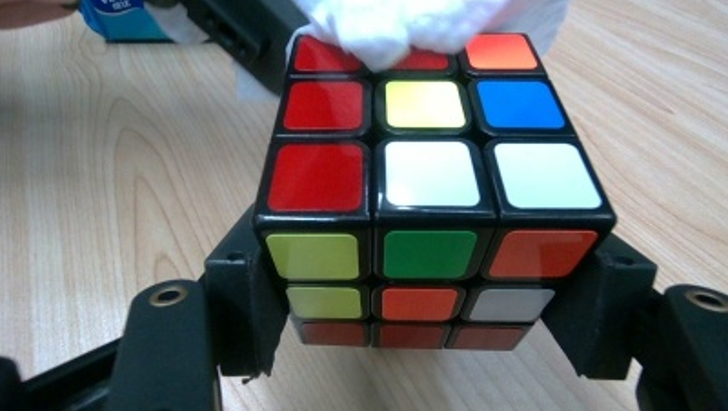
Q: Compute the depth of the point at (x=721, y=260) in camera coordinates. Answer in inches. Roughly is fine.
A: about 7 inches
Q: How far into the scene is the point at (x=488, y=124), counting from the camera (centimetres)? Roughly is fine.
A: about 6 centimetres
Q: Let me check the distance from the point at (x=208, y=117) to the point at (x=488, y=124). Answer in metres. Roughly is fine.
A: about 0.19 metres
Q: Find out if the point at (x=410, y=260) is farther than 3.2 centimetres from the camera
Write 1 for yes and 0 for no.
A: 1
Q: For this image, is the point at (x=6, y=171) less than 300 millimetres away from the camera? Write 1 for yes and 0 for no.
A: 1
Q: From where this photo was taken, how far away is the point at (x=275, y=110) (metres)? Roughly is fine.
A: about 0.22 metres
